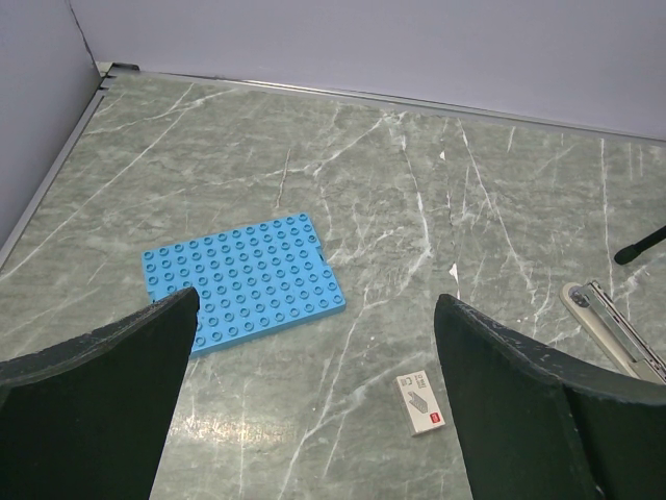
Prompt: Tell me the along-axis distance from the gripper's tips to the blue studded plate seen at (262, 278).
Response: 17.4 cm

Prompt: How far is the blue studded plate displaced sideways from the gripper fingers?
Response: left 7.0 cm

